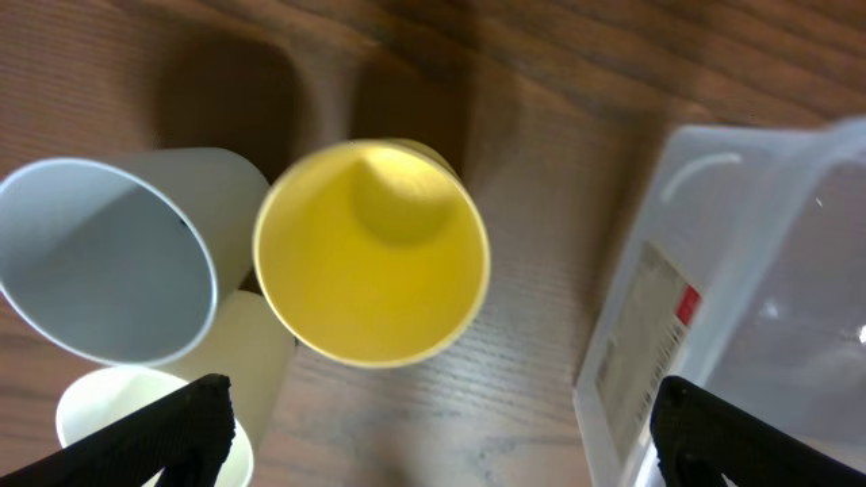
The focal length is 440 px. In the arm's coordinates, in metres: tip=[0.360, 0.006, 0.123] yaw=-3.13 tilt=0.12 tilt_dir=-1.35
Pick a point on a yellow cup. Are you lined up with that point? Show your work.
Yellow cup: pixel (371, 244)
Going straight down, the gripper lands at: (441, 227)
Error right in the picture ~ -0.034 m
Error up in the picture ~ -0.009 m
Picture right, in the arm's axes = (cos(yaw), sin(yaw)) = (cos(-3.13), sin(-3.13)) = (-1.000, -0.012)
Picture up, in the arm's axes = (-sin(yaw), cos(yaw)) = (0.012, -1.000)
Move = error right * picture right + error up * picture up = -0.034 * (-1.000, -0.012) + (-0.009) * (0.012, -1.000) = (0.034, 0.009) m
Goal = tip + move = (0.360, 0.006) + (0.034, 0.009) = (0.394, 0.015) m
Distance to move = sqrt(0.034**2 + 0.009**2) = 0.035 m
Lined up (within 0.02 m)? 0.035 >= 0.02, so no
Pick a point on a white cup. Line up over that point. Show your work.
White cup: pixel (127, 227)
Going straight down, the gripper lands at: (441, 227)
Error right in the picture ~ -0.139 m
Error up in the picture ~ 0.005 m
Picture right, in the arm's axes = (cos(yaw), sin(yaw)) = (cos(-3.13), sin(-3.13)) = (-1.000, -0.012)
Picture up, in the arm's axes = (-sin(yaw), cos(yaw)) = (0.012, -1.000)
Move = error right * picture right + error up * picture up = -0.139 * (-1.000, -0.012) + 0.005 * (0.012, -1.000) = (0.139, -0.003) m
Goal = tip + move = (0.360, 0.006) + (0.139, -0.003) = (0.499, 0.003) m
Distance to move = sqrt(0.139**2 + (-0.003)**2) = 0.139 m
Lined up already (within 0.02 m)? 0.139 >= 0.02, so no
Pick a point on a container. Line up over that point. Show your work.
Container: pixel (782, 269)
Going straight down, the gripper lands at: (441, 227)
Error right in the picture ~ 0.174 m
Error up in the picture ~ -0.022 m
Picture right, in the arm's axes = (cos(yaw), sin(yaw)) = (cos(-3.13), sin(-3.13)) = (-1.000, -0.012)
Picture up, in the arm's axes = (-sin(yaw), cos(yaw)) = (0.012, -1.000)
Move = error right * picture right + error up * picture up = 0.174 * (-1.000, -0.012) + (-0.022) * (0.012, -1.000) = (-0.174, 0.020) m
Goal = tip + move = (0.360, 0.006) + (-0.174, 0.020) = (0.186, 0.026) m
Distance to move = sqrt((-0.174)**2 + 0.020**2) = 0.175 m
Lined up already (within 0.02 m)? 0.175 >= 0.02, so no
